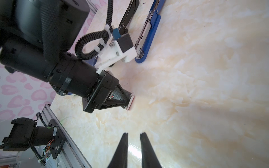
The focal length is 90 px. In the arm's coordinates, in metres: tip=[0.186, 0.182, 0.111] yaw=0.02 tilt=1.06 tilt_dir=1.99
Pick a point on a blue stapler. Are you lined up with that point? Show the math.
Blue stapler: at (150, 33)
Going straight down, the gripper lands at: (165, 136)
Gap right in the picture ≈ -0.001 m
Gap up in the picture ≈ 0.251 m
Picture right, in the arm's axes = (cos(yaw), sin(yaw)) = (cos(0.02), sin(0.02)) = (1.000, 0.020)
Picture up, in the arm's axes = (-sin(yaw), cos(yaw)) = (-0.020, 1.000)
Move = gap right × picture right + gap up × picture up = -0.001 × (1.000, 0.020) + 0.251 × (-0.020, 1.000) = (-0.006, 0.251) m
Target = tip + move = (0.186, 0.182) + (-0.006, 0.251) = (0.180, 0.433) m
Length of the move = √((-0.006)² + 0.251²) = 0.251 m
Lined up (within 0.02 m)? 0.251 ≥ 0.02, so no
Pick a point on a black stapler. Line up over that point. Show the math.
Black stapler: at (129, 12)
Going straight down, the gripper lands at: (165, 136)
Gap right in the picture ≈ -0.067 m
Gap up in the picture ≈ 0.391 m
Picture right, in the arm's axes = (cos(yaw), sin(yaw)) = (cos(0.02), sin(0.02)) = (1.000, 0.020)
Picture up, in the arm's axes = (-sin(yaw), cos(yaw)) = (-0.020, 1.000)
Move = gap right × picture right + gap up × picture up = -0.067 × (1.000, 0.020) + 0.391 × (-0.020, 1.000) = (-0.075, 0.390) m
Target = tip + move = (0.186, 0.182) + (-0.075, 0.390) = (0.111, 0.572) m
Length of the move = √((-0.075)² + 0.390²) = 0.397 m
Lined up already (within 0.02 m)? 0.397 ≥ 0.02, so no
